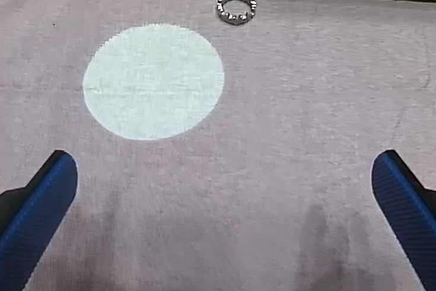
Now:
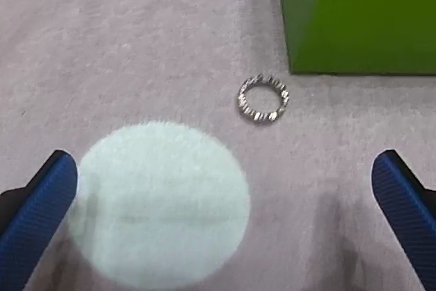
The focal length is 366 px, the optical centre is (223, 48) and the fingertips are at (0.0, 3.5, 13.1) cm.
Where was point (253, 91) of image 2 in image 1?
[229, 3]
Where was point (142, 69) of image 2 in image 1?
out of view
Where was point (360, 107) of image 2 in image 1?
[315, 16]
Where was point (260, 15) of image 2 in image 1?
out of view
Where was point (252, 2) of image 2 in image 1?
out of view
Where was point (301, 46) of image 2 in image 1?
out of view
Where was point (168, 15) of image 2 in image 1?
out of view
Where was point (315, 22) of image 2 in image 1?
out of view
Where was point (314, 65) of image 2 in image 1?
out of view
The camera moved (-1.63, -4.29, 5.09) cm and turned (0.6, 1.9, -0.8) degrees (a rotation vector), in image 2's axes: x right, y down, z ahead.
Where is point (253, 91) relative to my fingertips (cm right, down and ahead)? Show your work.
Match in image 1: (229, 3)
Lens distortion: small
Without the rotation = (229, 3) rotated by (-0.6, -1.9, 0.8) degrees = (217, 7)
Shift in y = 7 − 91 = -84 px
Pixels from centre = 7 − 48 = -41 px
Depth = (focal length × move down − pixels from centre × move ahead) / shift = (366 × (-4.29) − (-41) × 5.09) / (-84) = (-1570.14 − (-208.69)) / (-84) = -1361.45 / (-84) = 16.2 cm
Right of the camera = (x − centre x) × depth / focal length = (253 − 223) × 16.2 / 366 = 1.3 cm
Down from the camera = (y − centre y) × depth / focal length = (91 − 48) × 16.2 / 366 = 1.9 cm
Offset = (right, down, depth) − fingertips = (1.3, 1.9, 16.2) − (0.0, 3.5, 13.1) = (1.3, -1.6, 3.1) cm
Between the fingers? no
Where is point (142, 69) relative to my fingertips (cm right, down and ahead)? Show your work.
Match in image 1: out of view, so can't triangulate
Depth ≈ 16.5 cm
Right of the camera = (x − centre x) × depth / focal length = (142 − 223) × 16.5 / 366 = -3.7 cm
Down from the camera = (y − centre y) × depth / focal length = (69 − 48) × 16.5 / 366 = 0.9 cm
Offset = (right, down, depth) − fingertips = (-3.7, 0.9, 16.5) − (0.0, 3.5, 13.1) = (-3.7, -2.6, 3.4) cm
Between the fingers? no
